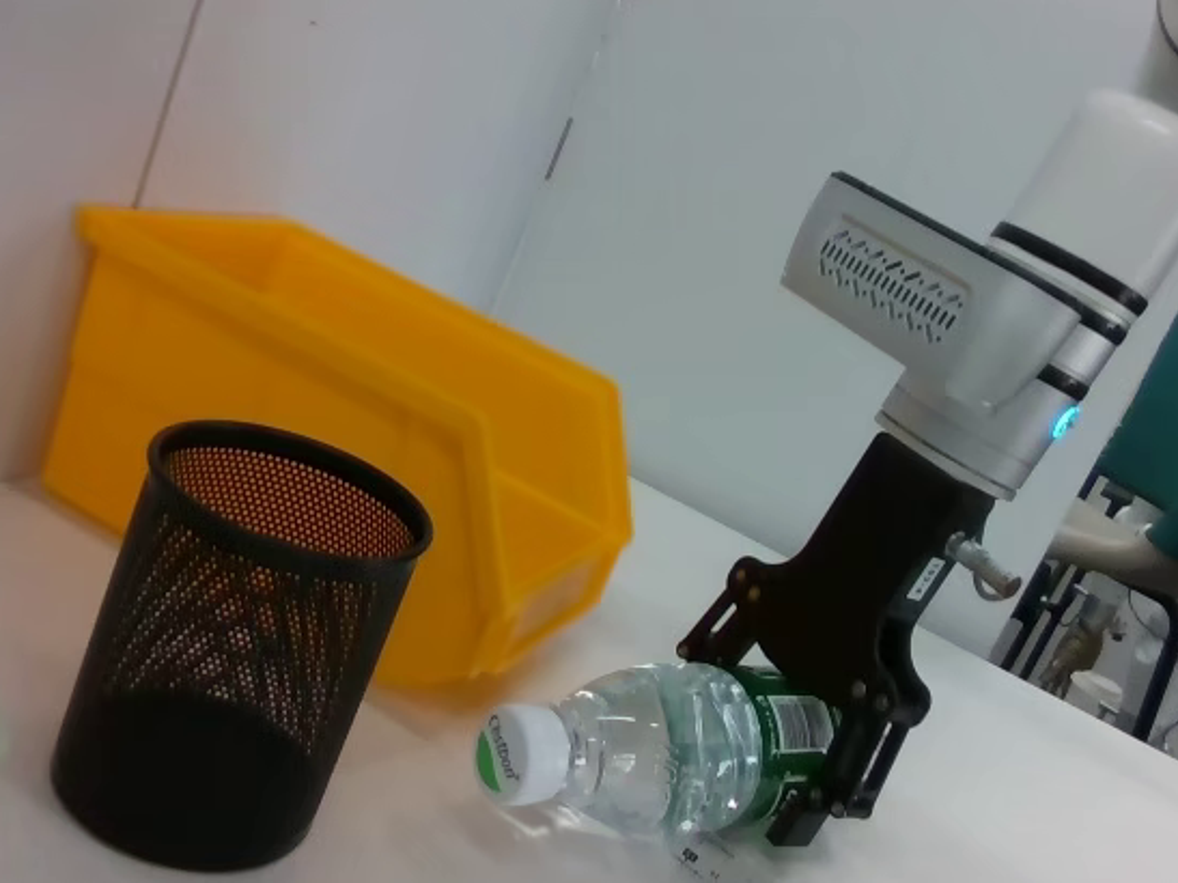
Give the pixel coordinates of the pen holder. If something is missing from the image, reply unknown. column 235, row 645
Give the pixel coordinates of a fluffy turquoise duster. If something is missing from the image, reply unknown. unknown
Locate the bottle and estimate the distance from the camera (centimetres). If something is missing from the image, reply unknown. column 655, row 750, 44.3cm
